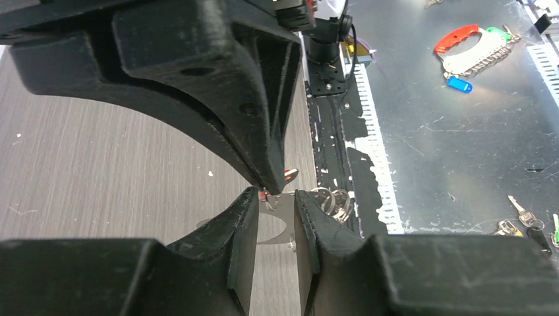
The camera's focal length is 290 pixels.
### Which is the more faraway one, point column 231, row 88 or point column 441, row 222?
My answer is point column 441, row 222.

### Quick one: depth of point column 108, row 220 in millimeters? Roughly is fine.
I'd say 500 mm.

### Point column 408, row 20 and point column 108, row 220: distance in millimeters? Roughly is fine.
Straight line: 739 mm.

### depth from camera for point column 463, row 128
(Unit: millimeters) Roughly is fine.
That's 522 mm.

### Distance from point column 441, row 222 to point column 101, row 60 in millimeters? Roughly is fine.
Roughly 515 mm.

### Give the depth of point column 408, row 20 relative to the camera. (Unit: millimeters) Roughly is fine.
634 mm, roughly.

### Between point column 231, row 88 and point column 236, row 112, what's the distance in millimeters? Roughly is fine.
The distance is about 16 mm.

